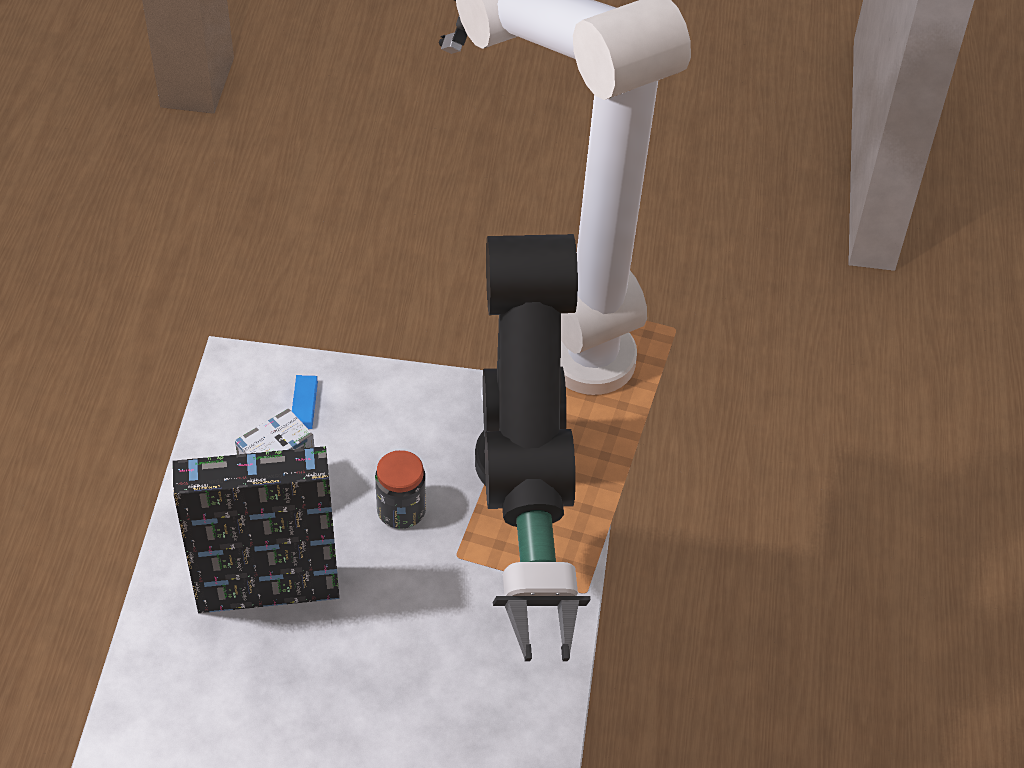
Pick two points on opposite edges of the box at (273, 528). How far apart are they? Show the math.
Real span ≈ 20.2 cm
Edge pixels: (182, 537), (332, 523)
Apparent span = √((332 − 182)² + (537 − 523)²) = 151 px
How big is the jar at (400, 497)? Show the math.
Real span ≈ 12.0 cm
Edge pixels: (400, 450), (400, 528)
Apparent span = 528 − 450 = 78 px
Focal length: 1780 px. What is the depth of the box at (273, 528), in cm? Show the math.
Distance = focal length × real span / apparent span = 1780 × 20.2 / 151 = 238.1 cm
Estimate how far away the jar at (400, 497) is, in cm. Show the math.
Distance = focal length × real span / apparent span = 1780 × 12.0 / 78 = 273.8 cm
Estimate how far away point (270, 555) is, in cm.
245.0
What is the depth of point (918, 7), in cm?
361.7
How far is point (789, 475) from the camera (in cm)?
383.8
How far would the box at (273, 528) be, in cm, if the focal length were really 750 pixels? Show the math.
Distance = focal length × real span / apparent span = 750 × 20.2 / 151 = 100.3 cm
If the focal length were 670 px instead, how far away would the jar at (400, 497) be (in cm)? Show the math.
Distance = focal length × real span / apparent span = 670 × 12.0 / 78 = 103.1 cm
